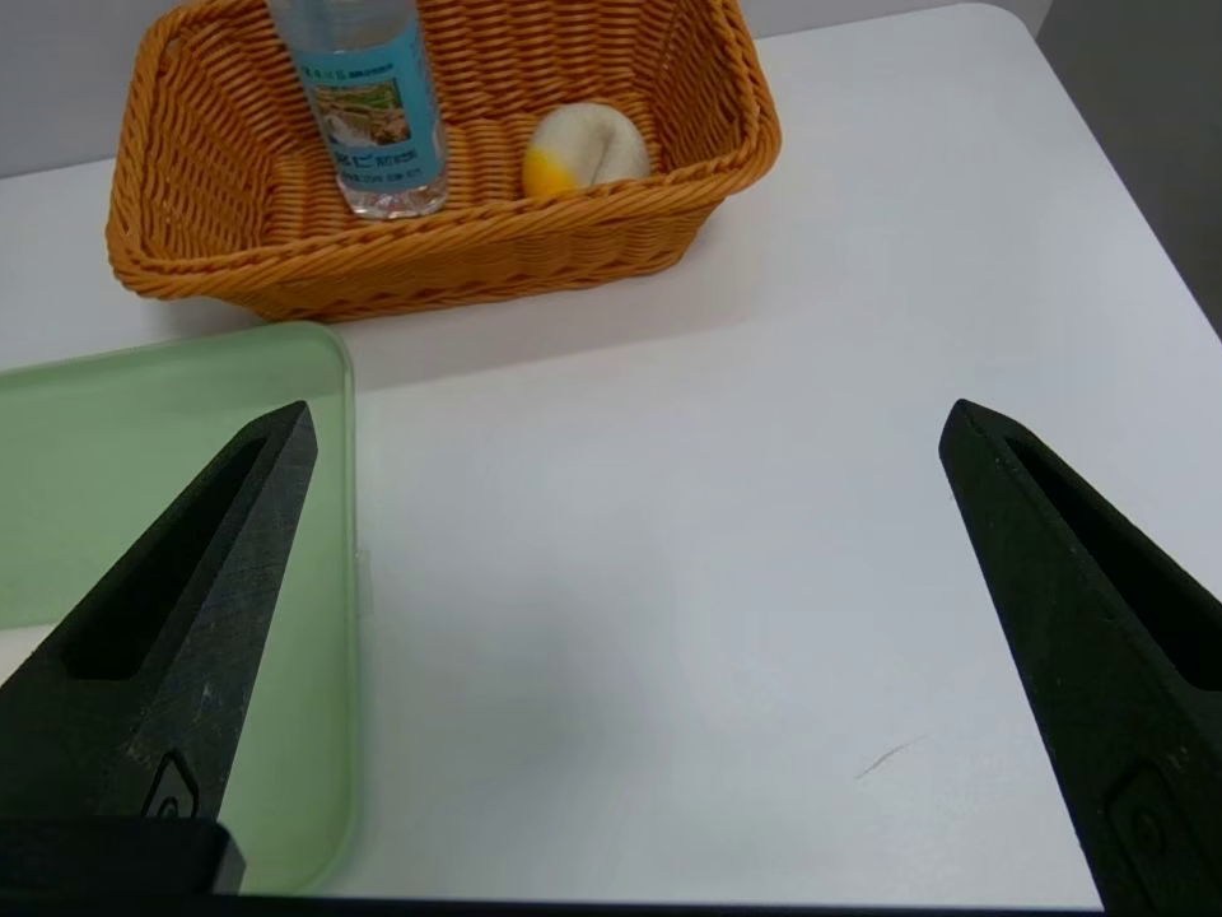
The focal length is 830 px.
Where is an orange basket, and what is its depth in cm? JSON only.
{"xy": [233, 227], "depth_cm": 44.0}
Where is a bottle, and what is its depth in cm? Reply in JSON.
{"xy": [351, 40], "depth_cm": 35.4}
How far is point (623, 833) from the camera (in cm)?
30.7
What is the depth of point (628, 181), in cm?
34.1
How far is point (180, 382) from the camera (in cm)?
42.7
